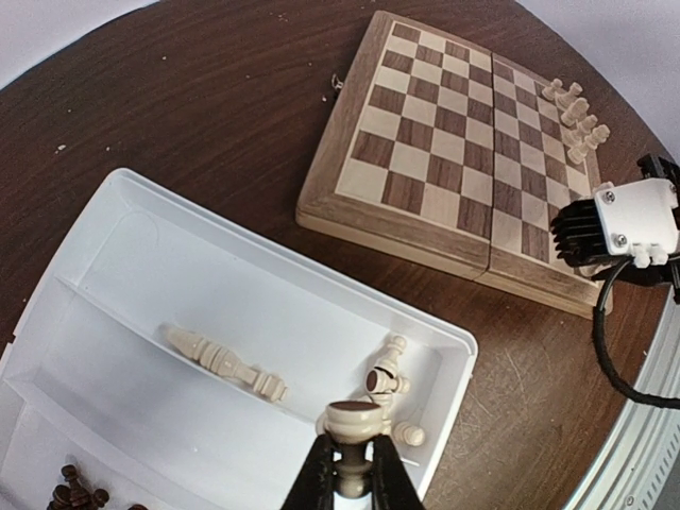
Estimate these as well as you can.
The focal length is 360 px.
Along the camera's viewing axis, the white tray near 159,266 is 22.4 cm out.
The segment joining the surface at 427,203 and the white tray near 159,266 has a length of 19.6 cm.
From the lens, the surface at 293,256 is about 20.7 cm away.
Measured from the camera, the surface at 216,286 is 22.8 cm away.
